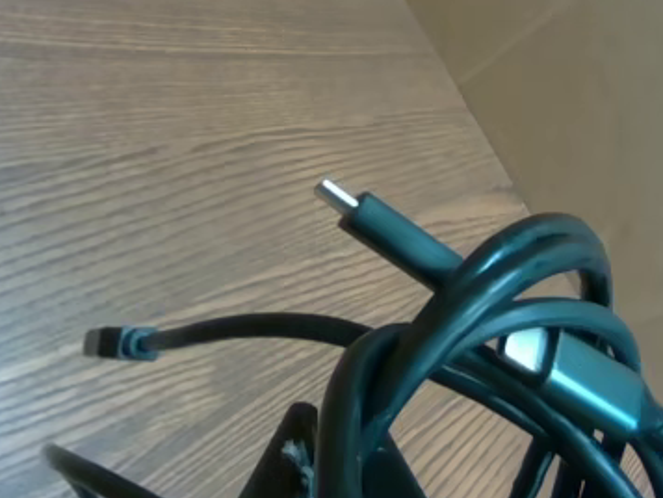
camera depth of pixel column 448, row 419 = 53.3 cm
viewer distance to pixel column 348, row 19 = 71.6 cm
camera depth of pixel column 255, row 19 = 60.3 cm
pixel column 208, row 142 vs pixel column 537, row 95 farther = Pixel column 537, row 95
